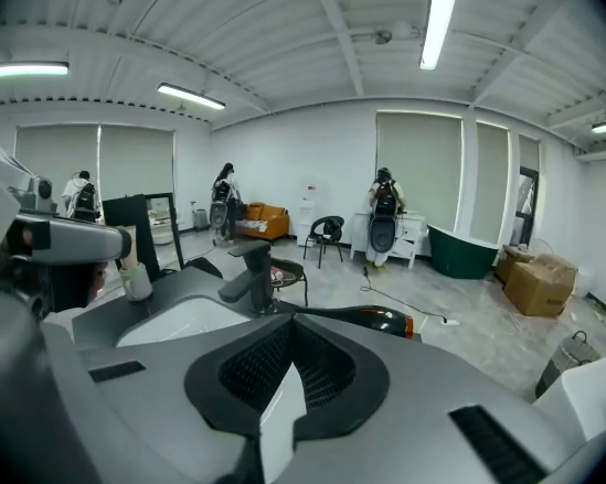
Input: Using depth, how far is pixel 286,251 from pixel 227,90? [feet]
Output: 9.3 feet.
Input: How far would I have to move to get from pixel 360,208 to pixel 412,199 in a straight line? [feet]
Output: 3.1 feet.
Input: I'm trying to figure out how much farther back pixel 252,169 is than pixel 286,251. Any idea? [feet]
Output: 2.2 feet.
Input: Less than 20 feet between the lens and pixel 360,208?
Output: Yes.
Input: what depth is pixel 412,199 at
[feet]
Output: 8.3 feet.
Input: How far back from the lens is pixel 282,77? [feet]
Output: 6.3 feet.
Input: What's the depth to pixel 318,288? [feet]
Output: 6.1 feet.
